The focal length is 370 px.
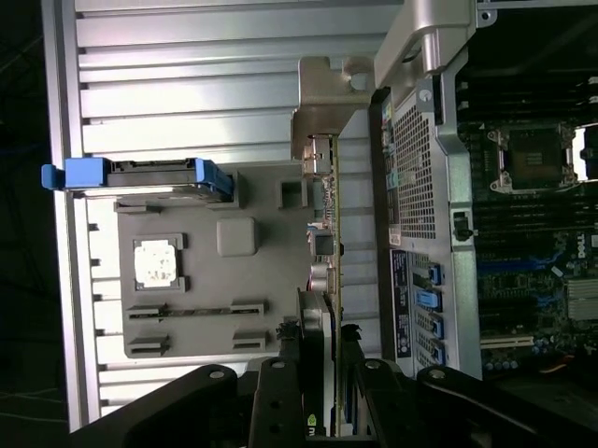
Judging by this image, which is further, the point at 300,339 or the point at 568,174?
the point at 568,174

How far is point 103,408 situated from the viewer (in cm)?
41.9

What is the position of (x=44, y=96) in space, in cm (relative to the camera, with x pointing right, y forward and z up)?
(-88.4, 126.8, 46.1)

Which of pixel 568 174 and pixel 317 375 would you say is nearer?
pixel 317 375

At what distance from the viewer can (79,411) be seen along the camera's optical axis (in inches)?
16.35

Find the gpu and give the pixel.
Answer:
[329, 215]

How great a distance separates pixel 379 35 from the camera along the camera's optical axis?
418mm

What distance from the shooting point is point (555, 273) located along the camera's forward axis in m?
0.40

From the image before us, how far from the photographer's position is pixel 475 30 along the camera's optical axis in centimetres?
25.3

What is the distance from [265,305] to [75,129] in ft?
0.97

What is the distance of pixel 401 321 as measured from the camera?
15.86 inches

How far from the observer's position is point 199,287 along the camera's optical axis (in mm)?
409

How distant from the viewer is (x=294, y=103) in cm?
41.7

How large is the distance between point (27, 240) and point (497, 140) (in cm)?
144.9

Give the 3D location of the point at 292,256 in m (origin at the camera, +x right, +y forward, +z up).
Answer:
(-0.006, 0.413, -0.031)

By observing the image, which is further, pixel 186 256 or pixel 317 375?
pixel 186 256

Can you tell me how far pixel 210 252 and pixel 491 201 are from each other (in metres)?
0.32

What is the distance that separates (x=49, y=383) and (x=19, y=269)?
1.339 ft
